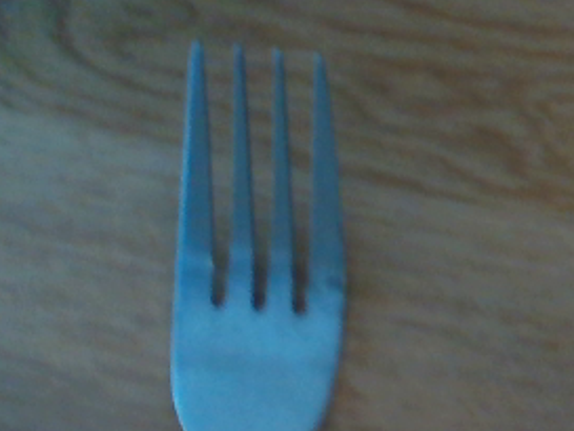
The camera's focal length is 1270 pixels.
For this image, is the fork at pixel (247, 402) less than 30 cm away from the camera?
yes
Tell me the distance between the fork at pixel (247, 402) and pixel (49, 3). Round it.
8 cm
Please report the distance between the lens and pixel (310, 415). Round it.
20 cm
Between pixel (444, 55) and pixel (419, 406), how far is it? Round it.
6 cm
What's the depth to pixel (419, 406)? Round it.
20 cm
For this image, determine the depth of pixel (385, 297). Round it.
21 cm
